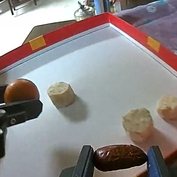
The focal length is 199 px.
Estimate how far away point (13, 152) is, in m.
0.19
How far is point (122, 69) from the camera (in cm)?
25.9
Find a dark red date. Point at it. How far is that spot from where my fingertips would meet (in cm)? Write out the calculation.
Where the fingertips would meet: at (119, 156), depth ~ 12.9 cm
Dark red date: at (119, 157), depth ~ 11.5 cm
Forward = object depth - fingertip depth = 11.5 - 12.9 = -1.4 cm
Right of the fingertips ~ 0.0 cm
Down from the fingertips ~ -0.3 cm
Distance = sqrt(forward**2 + right**2 + down**2) = sqrt((-1.4)**2 + 0.0**2 + (-0.3)**2) = 1.4 cm
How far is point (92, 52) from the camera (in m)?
0.29
